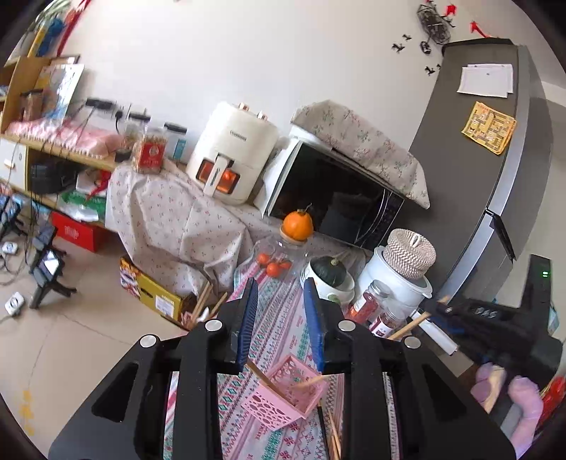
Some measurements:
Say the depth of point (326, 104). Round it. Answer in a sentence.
I'd say 51 centimetres.
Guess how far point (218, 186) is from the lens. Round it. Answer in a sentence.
It's roughly 65 centimetres from the lens.
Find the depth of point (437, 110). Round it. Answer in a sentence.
The depth is 78 centimetres.
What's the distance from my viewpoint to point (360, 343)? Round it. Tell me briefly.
Depth: 8 centimetres.
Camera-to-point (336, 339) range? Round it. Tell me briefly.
Roughly 8 centimetres from the viewpoint.
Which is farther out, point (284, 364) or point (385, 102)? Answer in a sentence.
The farther one is point (385, 102).
